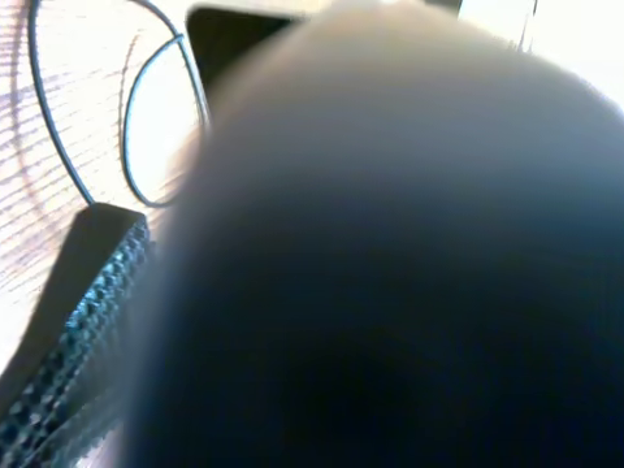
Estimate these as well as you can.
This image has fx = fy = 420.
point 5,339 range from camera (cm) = 28
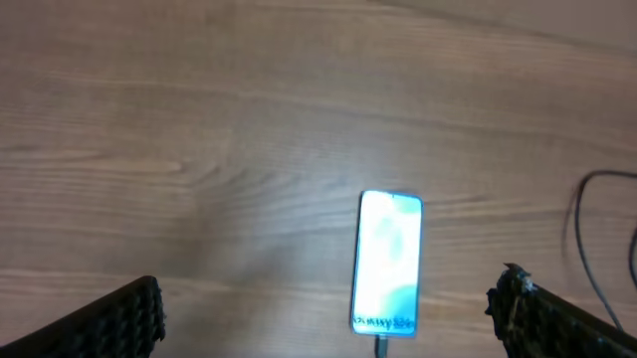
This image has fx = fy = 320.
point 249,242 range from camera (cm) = 35
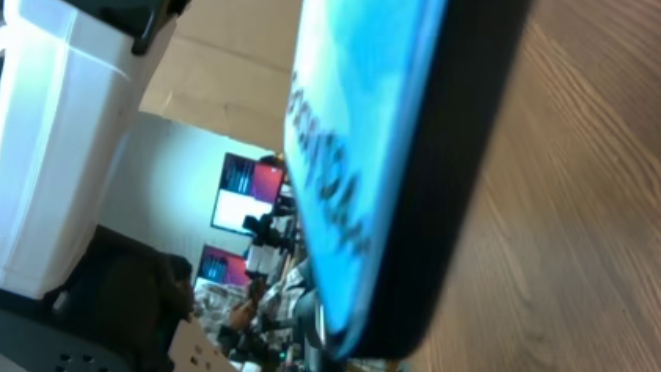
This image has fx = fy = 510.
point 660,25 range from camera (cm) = 38
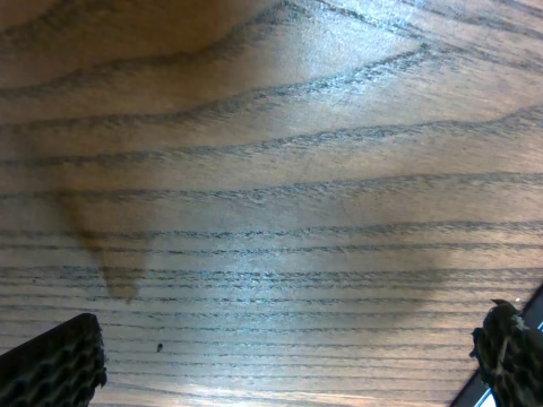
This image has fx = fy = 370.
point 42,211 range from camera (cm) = 9
